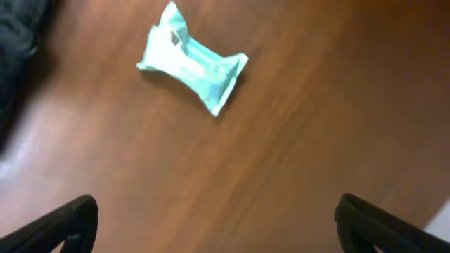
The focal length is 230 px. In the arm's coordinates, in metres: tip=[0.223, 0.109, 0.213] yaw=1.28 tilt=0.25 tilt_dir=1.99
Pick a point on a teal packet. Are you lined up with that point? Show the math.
Teal packet: pixel (177, 56)
Spot straight below the gripper: (193, 102)
Offset right in the picture: about -0.018 m
Offset up in the picture: about 0.060 m
Picture right, in the arm's axes = (cos(yaw), sin(yaw)) = (cos(1.28), sin(1.28)) = (0.287, 0.958)
Picture up, in the arm's axes = (-sin(yaw), cos(yaw)) = (-0.958, 0.287)
Move = offset right * picture right + offset up * picture up = -0.018 * (0.287, 0.958) + 0.060 * (-0.958, 0.287) = (-0.063, 0.000) m
Target = tip + move = (0.223, 0.109) + (-0.063, 0.000) = (0.160, 0.109) m
Distance to move = sqrt((-0.063)^2 + 0.000^2) = 0.063 m
Lined up (within 0.02 m)? 0.063 >= 0.02, so no
